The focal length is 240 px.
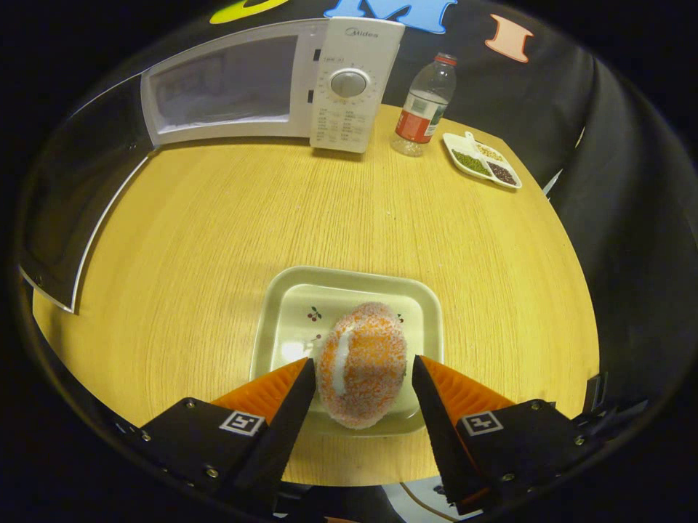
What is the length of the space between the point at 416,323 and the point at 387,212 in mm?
145

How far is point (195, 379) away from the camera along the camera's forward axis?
0.144 meters

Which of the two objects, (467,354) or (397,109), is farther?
(397,109)

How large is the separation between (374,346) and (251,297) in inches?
4.77

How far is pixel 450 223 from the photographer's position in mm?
267

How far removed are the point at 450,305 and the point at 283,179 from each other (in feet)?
0.843

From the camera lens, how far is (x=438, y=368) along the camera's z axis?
12.1 cm

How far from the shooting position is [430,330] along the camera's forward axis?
187 mm

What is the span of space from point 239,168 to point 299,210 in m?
0.135

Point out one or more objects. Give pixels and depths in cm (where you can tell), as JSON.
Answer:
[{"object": "pale square plate", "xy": [291, 319], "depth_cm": 18.9}, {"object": "white microwave", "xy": [349, 87]}, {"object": "water bottle", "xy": [422, 109]}, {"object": "sugar-coated orange bun", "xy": [362, 356], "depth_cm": 12.6}]

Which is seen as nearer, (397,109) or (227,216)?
(227,216)

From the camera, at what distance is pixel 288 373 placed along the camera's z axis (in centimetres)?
12.1

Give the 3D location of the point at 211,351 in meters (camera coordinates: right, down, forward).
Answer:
(-0.119, 0.085, 0.161)

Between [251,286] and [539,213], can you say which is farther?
[539,213]

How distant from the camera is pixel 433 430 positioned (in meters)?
0.077

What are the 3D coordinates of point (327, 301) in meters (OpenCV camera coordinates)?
(-0.019, 0.039, 0.201)

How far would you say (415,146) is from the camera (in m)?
0.316

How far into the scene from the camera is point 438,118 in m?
0.266
